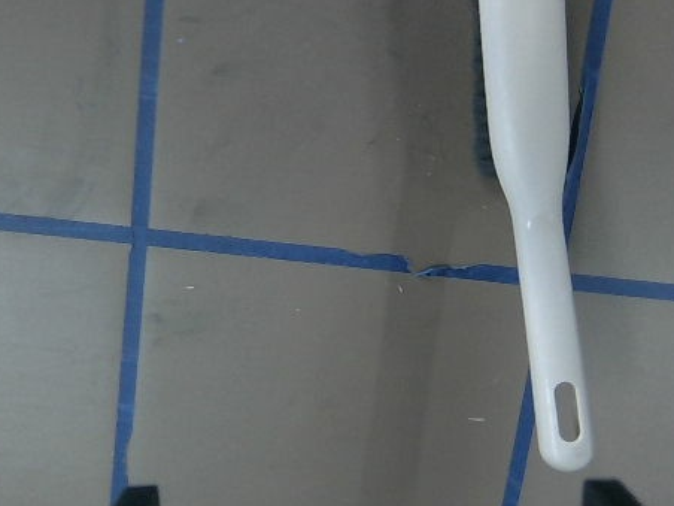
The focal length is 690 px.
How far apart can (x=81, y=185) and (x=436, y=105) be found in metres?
0.201

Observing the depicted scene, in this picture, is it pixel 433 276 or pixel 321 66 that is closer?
pixel 321 66

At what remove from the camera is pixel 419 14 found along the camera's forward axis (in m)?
0.367

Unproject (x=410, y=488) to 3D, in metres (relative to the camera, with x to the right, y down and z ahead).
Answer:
(0.045, 0.145, 0.426)

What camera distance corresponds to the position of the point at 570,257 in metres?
0.398

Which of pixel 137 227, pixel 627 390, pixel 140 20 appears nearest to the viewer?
pixel 140 20

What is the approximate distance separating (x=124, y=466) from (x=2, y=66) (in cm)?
24.0

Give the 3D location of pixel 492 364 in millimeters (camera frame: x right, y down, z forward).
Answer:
(92, 66, 411)

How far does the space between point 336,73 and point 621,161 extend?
166 millimetres

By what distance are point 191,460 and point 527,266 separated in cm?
23.0

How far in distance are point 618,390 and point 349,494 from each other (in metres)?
0.174

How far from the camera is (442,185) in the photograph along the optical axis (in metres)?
0.387

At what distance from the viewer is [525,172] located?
1.092 ft

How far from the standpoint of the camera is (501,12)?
31.8 cm

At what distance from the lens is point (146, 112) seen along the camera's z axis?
0.373 metres

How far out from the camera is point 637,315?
0.407m

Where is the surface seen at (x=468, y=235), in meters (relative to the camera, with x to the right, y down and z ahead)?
(0.075, -0.010, 0.394)

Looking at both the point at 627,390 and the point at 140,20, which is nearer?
the point at 140,20

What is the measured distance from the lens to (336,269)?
1.296 ft

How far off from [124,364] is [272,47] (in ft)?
0.658

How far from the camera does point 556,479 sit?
0.428 meters

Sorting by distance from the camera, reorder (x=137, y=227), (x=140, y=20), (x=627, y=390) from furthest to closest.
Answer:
(x=627, y=390) > (x=137, y=227) > (x=140, y=20)
